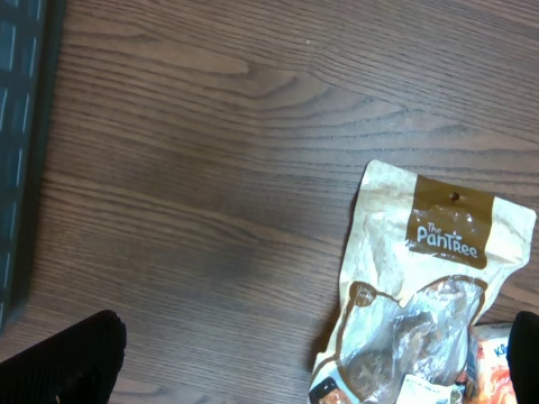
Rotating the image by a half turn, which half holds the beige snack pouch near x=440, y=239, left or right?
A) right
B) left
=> B
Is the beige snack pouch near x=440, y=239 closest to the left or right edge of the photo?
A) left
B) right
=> B
